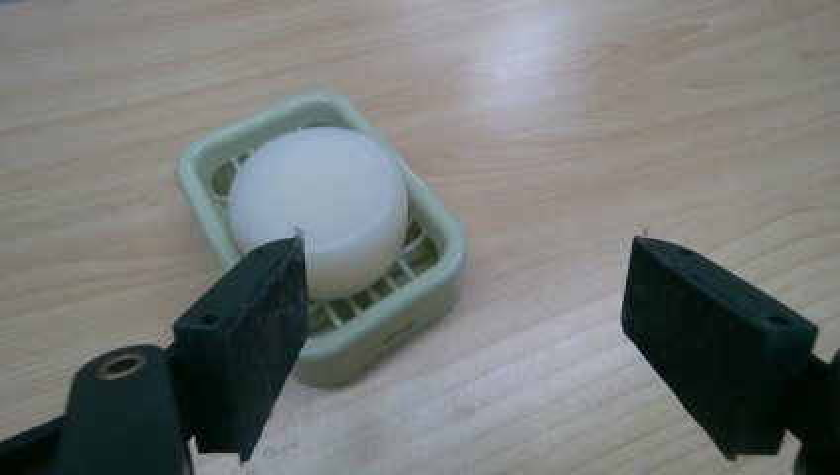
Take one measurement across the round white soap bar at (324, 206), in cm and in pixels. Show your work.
True size ≈ 6.7 cm
Edges: (250, 157), (400, 258)
Size in pixels = √((400 − 250)² + (258 − 157)²) = 181 px
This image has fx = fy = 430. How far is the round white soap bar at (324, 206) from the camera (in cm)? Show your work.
Depth = focal length × true size ÷ size in pixels = 430 × 6.7 ÷ 181 = 15.9 cm
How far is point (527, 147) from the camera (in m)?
0.237
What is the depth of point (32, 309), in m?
0.182
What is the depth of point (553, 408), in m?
0.166
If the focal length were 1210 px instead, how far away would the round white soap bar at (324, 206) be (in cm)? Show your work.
Depth = focal length × true size ÷ size in pixels = 1210 × 6.7 ÷ 181 = 44.8 cm
